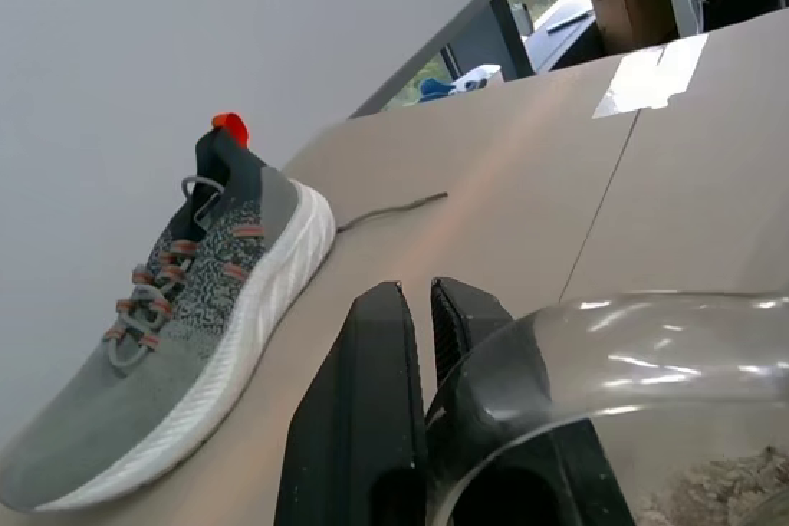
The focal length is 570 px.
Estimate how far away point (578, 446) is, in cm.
6.3
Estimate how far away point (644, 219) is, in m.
0.28
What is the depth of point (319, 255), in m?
0.40
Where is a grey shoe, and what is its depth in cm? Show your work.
Pixel: (249, 236)
Endpoints: (71, 508), (278, 173)
Span in pixels = sqrt((278 - 71)**2 + (508 - 173)**2) = 394 px
Physical span ~ 23.3 cm
Distance from the camera = focal length * physical span / span in pixels = 570 * 23.3 / 394 = 33.7 cm
